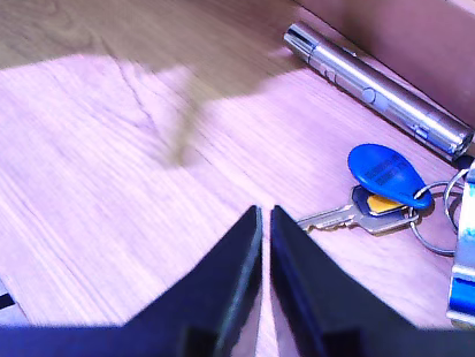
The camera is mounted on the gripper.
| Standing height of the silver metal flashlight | 0.02 meters |
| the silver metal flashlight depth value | 0.24 meters |
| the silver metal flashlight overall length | 0.11 meters |
